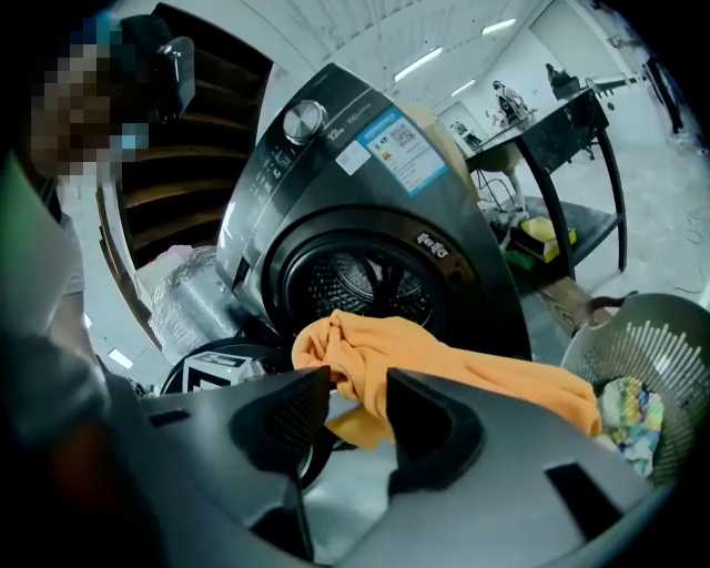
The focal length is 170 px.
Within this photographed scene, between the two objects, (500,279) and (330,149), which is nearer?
(330,149)

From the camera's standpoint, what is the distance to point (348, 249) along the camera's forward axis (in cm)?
27.3

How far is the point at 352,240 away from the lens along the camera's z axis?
0.865 feet

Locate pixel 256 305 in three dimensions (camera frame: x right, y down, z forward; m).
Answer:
(-0.276, 0.054, 0.416)

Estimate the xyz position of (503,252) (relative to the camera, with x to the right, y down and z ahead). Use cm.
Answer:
(81.5, -18.8, 75.8)

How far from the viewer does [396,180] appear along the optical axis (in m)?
0.19

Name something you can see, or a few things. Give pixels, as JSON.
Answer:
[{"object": "cloth", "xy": [466, 372]}]

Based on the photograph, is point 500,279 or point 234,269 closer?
point 500,279

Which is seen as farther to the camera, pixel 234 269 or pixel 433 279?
pixel 234 269

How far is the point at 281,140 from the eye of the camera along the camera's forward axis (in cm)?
19.5

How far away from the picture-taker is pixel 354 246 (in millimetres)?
269

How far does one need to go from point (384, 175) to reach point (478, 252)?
0.17 meters

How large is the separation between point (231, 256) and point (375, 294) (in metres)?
0.63

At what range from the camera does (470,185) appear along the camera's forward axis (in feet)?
2.19

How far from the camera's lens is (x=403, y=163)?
0.18m

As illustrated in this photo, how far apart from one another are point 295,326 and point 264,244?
0.23 meters

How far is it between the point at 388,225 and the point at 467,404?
22.8 centimetres

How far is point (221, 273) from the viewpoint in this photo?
41.1 cm
